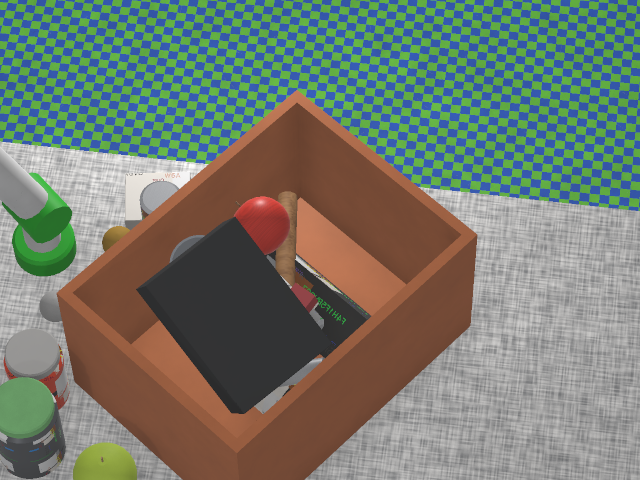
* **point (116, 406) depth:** 3.1 meters
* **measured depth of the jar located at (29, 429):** 3.0 meters
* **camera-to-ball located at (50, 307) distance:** 3.1 meters
